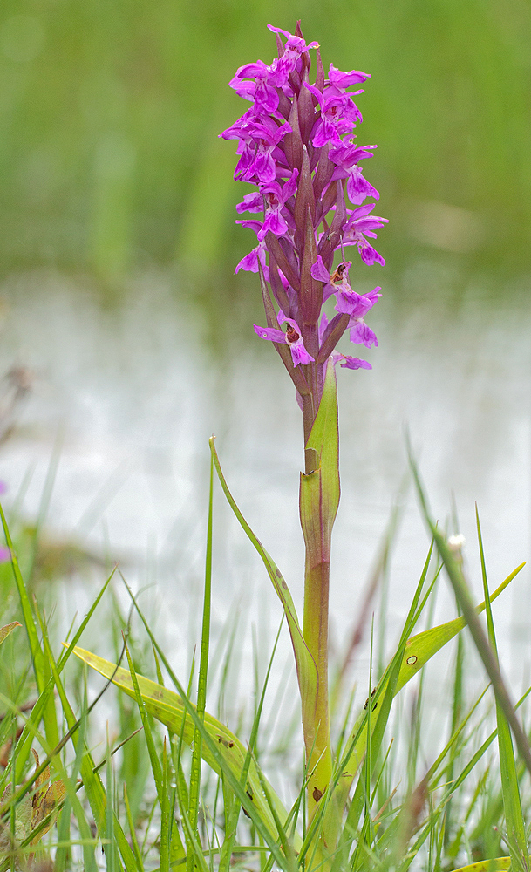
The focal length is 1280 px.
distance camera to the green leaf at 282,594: 36 centimetres
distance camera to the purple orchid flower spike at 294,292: 38 centimetres
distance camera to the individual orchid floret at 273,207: 36 centimetres
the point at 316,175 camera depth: 37 centimetres
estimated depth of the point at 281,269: 37 centimetres
